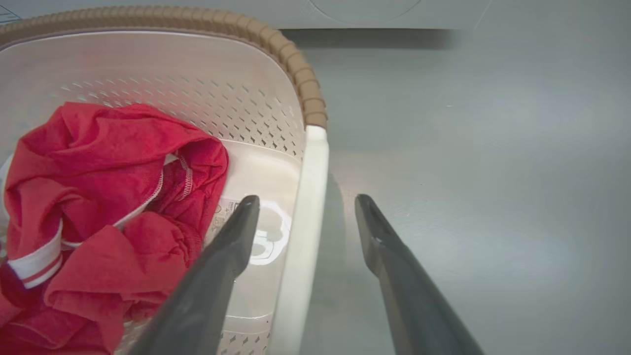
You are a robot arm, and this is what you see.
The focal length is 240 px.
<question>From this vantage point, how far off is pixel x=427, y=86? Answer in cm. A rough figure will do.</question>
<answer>Roughly 25 centimeters.</answer>
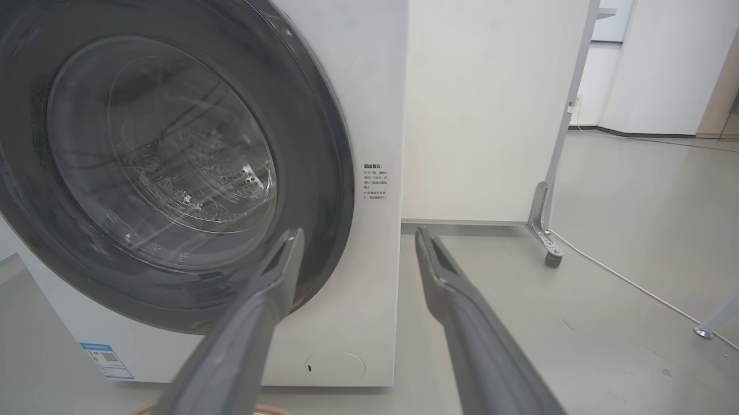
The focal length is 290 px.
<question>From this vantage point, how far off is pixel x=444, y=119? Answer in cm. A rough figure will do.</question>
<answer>Roughly 88 centimeters.</answer>
